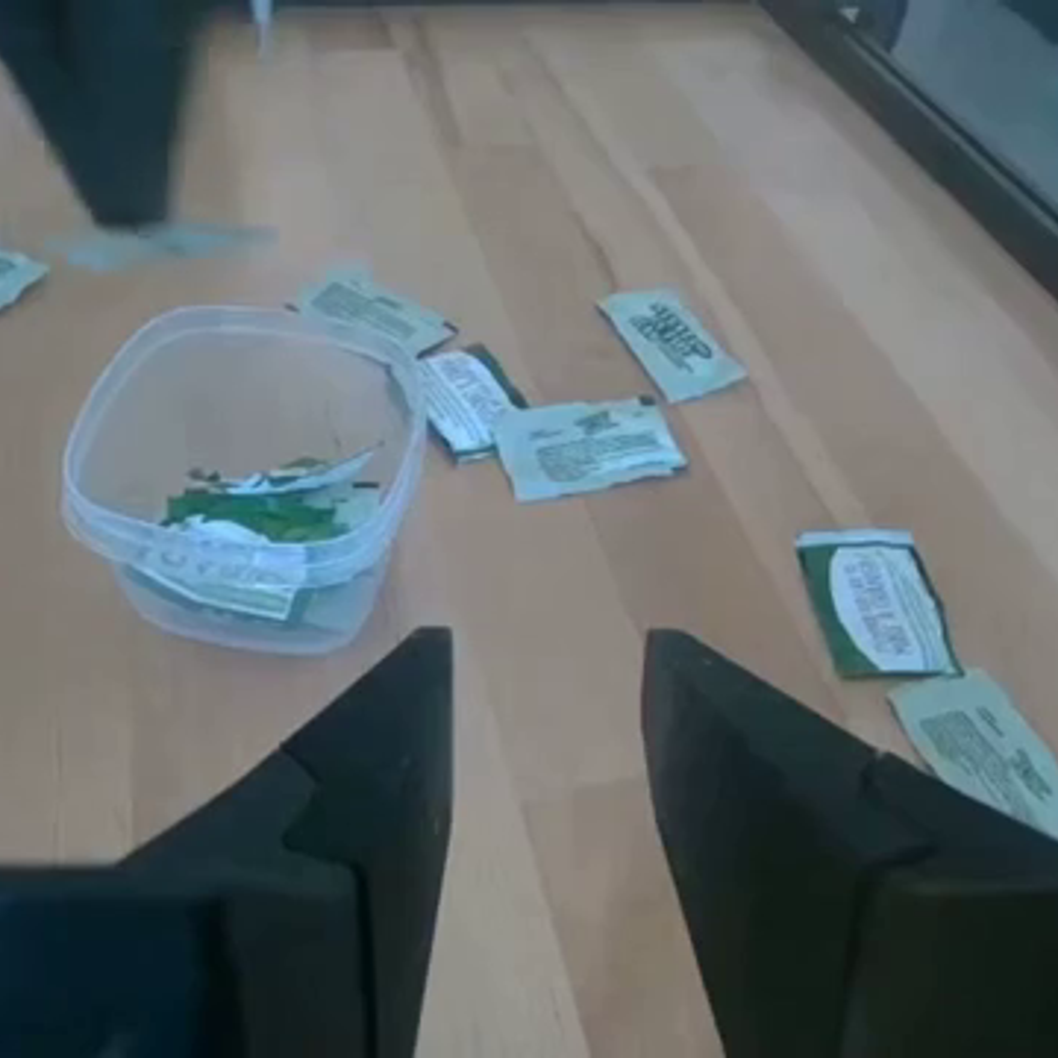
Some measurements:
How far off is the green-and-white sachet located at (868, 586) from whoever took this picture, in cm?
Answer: 29 centimetres
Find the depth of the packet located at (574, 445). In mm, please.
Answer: 316 millimetres
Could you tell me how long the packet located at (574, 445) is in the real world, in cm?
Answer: 6 centimetres
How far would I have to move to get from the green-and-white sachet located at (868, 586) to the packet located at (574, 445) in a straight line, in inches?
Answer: 4 inches
